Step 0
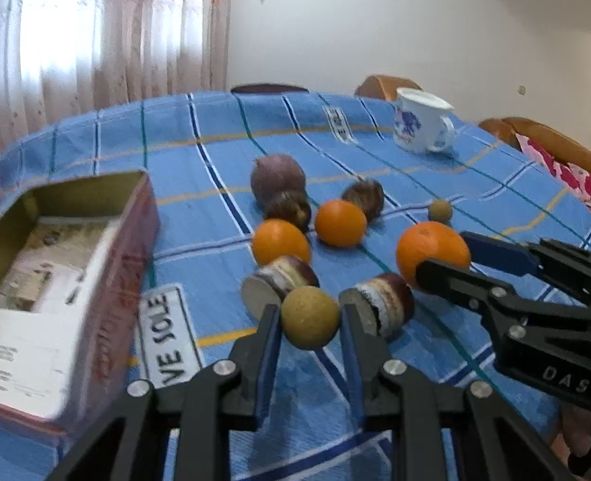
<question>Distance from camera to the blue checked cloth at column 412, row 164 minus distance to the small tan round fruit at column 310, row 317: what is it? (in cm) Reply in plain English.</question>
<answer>The blue checked cloth at column 412, row 164 is farther from the camera than the small tan round fruit at column 310, row 317 by 27.7 centimeters.</answer>
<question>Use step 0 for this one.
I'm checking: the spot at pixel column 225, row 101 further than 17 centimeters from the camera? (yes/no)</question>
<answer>Yes</answer>
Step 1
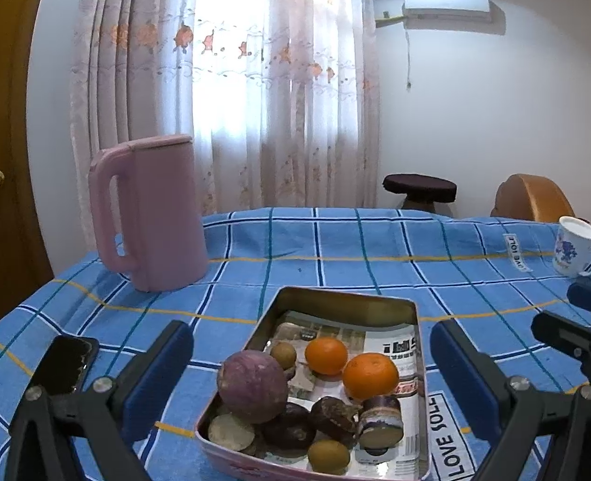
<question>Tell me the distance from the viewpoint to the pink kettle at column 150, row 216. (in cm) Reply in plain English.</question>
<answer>Relative to the camera, the pink kettle at column 150, row 216 sits at a depth of 35.2 centimeters.</answer>
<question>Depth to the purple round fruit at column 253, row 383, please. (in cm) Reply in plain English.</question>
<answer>Looking through the camera, the purple round fruit at column 253, row 383 is about 15.7 centimeters away.</answer>
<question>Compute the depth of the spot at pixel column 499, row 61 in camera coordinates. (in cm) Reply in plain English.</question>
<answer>The distance between the camera and the spot at pixel column 499, row 61 comes out to 164.9 centimeters.</answer>
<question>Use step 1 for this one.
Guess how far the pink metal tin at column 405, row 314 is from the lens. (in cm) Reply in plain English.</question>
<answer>The pink metal tin at column 405, row 314 appears at a camera distance of 28.4 centimeters.</answer>
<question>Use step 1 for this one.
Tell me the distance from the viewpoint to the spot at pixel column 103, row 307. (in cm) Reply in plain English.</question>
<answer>Seen from the camera, the spot at pixel column 103, row 307 lies at a depth of 32.9 centimeters.</answer>
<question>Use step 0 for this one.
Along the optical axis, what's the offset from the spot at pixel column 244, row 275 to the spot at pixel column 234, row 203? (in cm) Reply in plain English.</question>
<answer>Behind the spot at pixel column 244, row 275, at a greater camera distance, sits the spot at pixel column 234, row 203, by 6.9 centimeters.</answer>
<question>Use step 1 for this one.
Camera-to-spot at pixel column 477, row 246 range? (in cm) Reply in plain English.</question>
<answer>The spot at pixel column 477, row 246 is at a depth of 45.0 centimeters.</answer>
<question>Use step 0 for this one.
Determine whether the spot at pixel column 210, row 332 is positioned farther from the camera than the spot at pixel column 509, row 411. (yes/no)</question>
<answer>Yes</answer>
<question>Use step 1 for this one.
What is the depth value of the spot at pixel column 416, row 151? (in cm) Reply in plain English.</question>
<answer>Along the camera's viewing axis, the spot at pixel column 416, row 151 is 238.4 centimeters out.</answer>
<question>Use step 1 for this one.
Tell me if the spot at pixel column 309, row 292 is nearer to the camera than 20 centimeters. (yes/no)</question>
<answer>No</answer>
